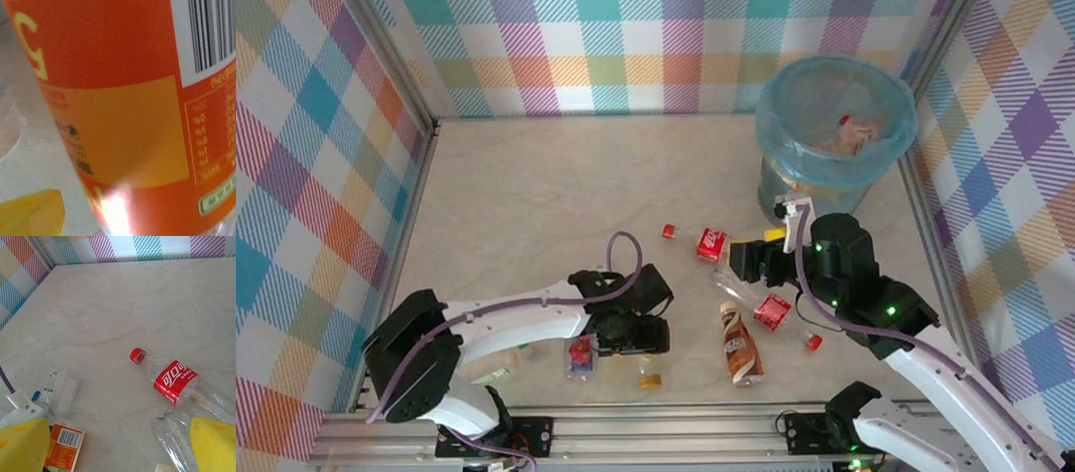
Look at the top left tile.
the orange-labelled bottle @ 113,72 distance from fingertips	6 centimetres
